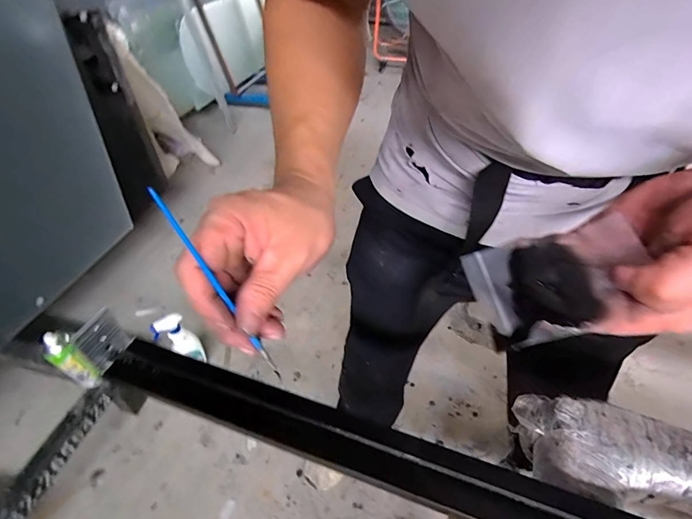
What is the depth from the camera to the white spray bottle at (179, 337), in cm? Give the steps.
Edges: (169, 314), (207, 362)
Physical size across the line of sight ≈ 17.8 cm
Size in pixels = √((207 − 169)² + (362 − 314)²) = 61 px
Focal length ≈ 370 px
Distance from the camera = focal length × physical size ÷ size in pixels = 370 × 17.8 ÷ 61 = 108.0 cm
